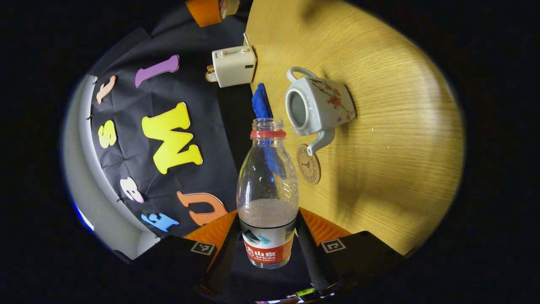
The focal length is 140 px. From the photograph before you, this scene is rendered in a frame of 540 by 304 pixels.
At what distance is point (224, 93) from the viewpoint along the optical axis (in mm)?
530

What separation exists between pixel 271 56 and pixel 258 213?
38.0cm

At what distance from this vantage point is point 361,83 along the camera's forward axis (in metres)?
0.093

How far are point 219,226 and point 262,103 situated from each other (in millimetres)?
404

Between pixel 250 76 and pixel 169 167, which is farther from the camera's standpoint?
pixel 169 167

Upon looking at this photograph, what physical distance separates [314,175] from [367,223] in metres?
0.146

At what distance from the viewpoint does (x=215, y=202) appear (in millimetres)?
642

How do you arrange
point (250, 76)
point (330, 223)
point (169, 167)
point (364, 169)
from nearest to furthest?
point (330, 223)
point (364, 169)
point (250, 76)
point (169, 167)

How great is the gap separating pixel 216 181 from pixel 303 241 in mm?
601

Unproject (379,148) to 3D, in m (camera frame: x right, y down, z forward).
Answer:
(0.110, -0.007, 0.100)

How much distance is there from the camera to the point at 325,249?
0.056 m

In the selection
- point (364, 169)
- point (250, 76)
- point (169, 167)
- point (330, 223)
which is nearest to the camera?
point (330, 223)

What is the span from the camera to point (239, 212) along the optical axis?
4.03 inches

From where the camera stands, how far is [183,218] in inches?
25.34

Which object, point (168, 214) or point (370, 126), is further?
point (168, 214)

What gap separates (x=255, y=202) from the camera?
0.312ft

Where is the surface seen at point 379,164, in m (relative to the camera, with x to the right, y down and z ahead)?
(0.114, 0.011, 0.104)

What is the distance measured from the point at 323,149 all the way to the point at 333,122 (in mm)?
108

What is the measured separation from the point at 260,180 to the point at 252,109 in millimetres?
555

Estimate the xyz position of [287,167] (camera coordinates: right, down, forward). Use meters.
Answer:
(0.014, 0.011, 0.103)

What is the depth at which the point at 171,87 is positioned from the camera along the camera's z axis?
441 mm

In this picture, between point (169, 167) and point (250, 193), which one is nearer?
point (250, 193)

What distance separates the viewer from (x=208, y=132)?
1.802 ft
